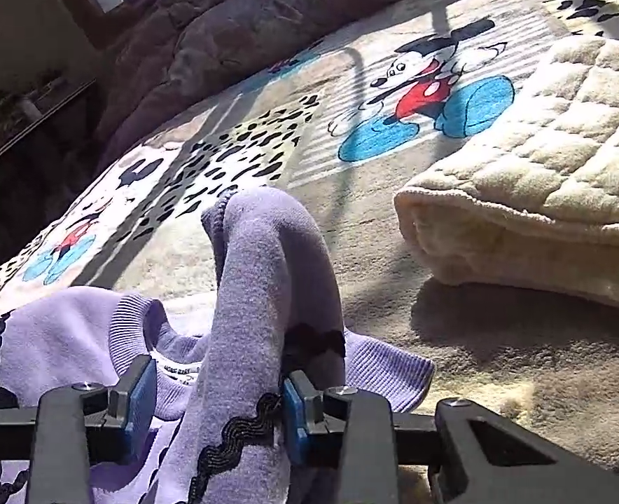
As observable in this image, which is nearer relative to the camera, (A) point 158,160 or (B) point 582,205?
(B) point 582,205

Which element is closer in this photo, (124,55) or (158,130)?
(158,130)

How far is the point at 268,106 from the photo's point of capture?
2.681 feet

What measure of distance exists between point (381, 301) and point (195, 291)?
0.179 meters

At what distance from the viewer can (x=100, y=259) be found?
64.4 centimetres

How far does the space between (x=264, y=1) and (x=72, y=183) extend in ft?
3.091

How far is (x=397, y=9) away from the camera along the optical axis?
37.45 inches

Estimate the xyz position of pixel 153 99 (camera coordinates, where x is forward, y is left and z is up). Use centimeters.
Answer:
(127.6, 39.6, 39.7)

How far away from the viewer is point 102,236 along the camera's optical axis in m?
0.725

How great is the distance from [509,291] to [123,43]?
167.4 cm

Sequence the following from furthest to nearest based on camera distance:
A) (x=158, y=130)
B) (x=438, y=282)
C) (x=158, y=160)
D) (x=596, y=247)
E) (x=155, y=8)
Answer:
(x=155, y=8) → (x=158, y=130) → (x=158, y=160) → (x=438, y=282) → (x=596, y=247)

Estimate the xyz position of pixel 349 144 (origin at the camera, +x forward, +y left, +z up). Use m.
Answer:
(0.517, -0.042, 0.107)

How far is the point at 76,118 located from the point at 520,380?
6.321ft

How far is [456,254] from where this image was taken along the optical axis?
0.861 feet

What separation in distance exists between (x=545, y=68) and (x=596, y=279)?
157 mm

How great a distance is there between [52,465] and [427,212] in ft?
0.755

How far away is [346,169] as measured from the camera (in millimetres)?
471

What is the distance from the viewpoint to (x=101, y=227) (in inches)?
30.13

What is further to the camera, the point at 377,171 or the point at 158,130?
the point at 158,130

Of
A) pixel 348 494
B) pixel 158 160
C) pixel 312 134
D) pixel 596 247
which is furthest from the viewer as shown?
pixel 158 160

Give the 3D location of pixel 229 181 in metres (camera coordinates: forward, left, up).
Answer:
(0.616, 0.095, 0.084)

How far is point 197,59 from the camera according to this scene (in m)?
1.226

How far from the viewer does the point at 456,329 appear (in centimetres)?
24.9
